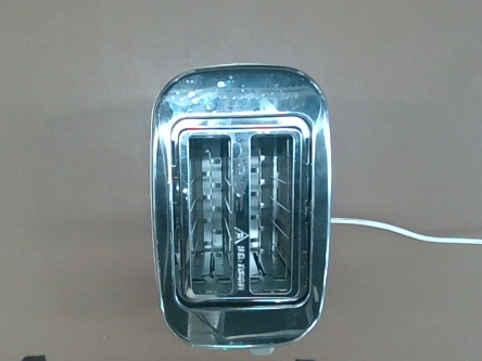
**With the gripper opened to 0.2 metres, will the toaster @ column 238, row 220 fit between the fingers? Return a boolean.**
true

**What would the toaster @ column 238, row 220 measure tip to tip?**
I make the toaster @ column 238, row 220 about 0.247 metres.

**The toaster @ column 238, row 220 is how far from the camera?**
Maybe 0.364 metres.

